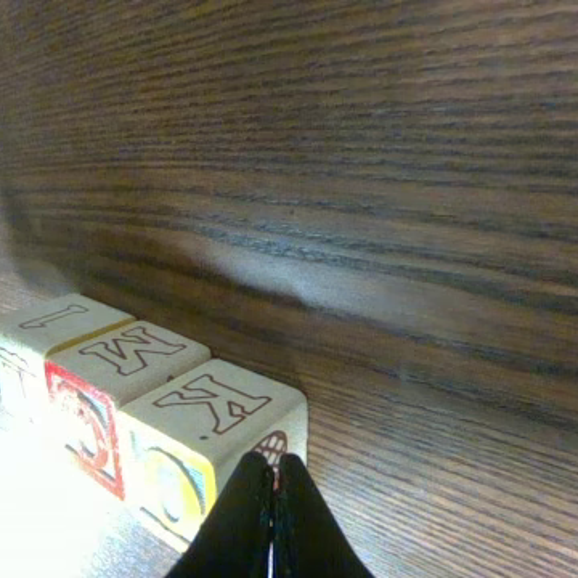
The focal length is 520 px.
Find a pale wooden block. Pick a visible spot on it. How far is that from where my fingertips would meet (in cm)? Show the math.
Where the fingertips would meet: pixel (267, 478), depth ≈ 9.5 cm
Pale wooden block: pixel (225, 411), depth ≈ 11.0 cm
Forward = object depth - fingertip depth = 11.0 - 9.5 = 1.5 cm
Right of the fingertips ≈ -0.9 cm
Down from the fingertips ≈ -0.9 cm
Distance = sqrt(forward^2 + right^2 + down^2) = sqrt(1.5^2 + (-0.9)^2 + (-0.9)^2) = 2.0 cm
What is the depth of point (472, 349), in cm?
9.1
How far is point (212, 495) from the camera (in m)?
0.096
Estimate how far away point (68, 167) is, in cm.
15.5
